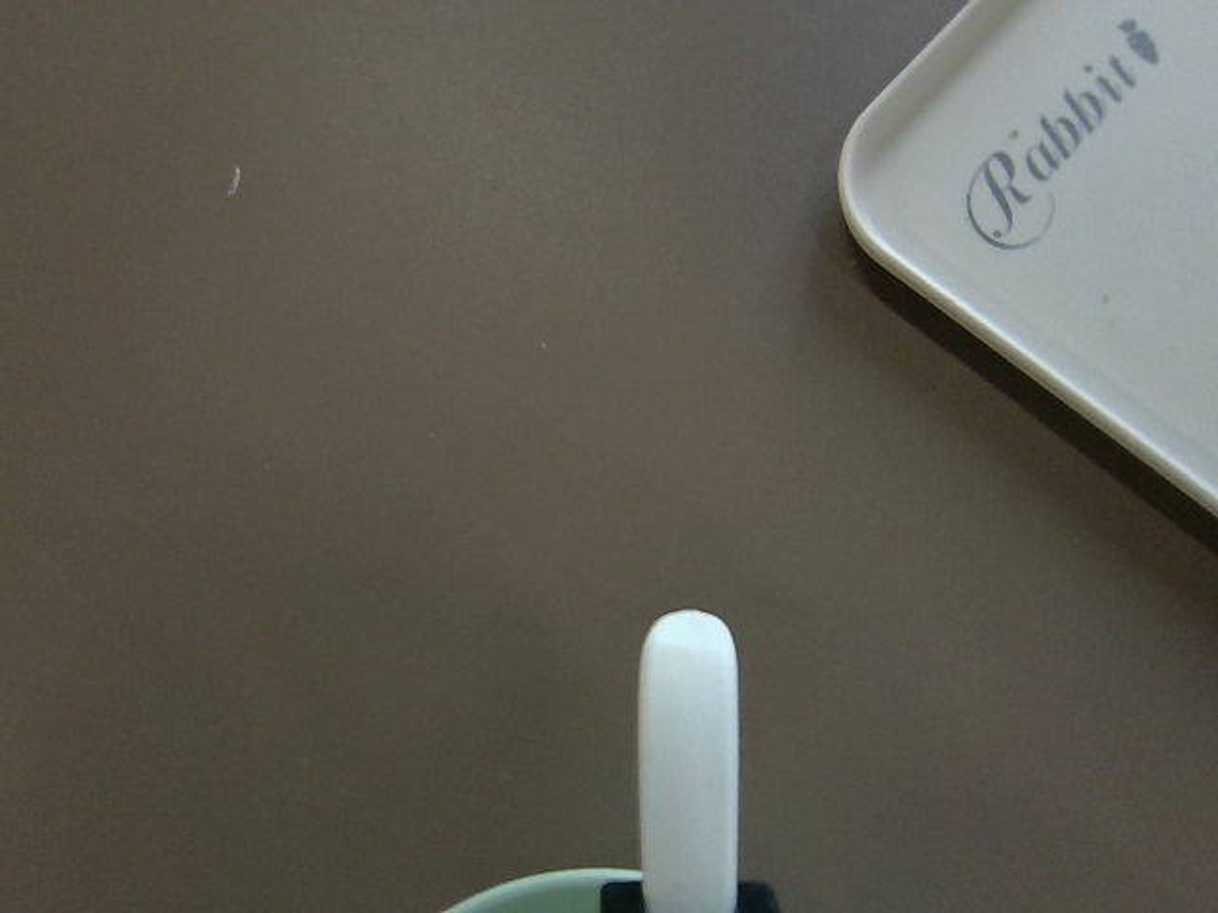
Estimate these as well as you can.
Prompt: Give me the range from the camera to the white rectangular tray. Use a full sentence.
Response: The camera's distance to the white rectangular tray comes out to 26.4 cm.

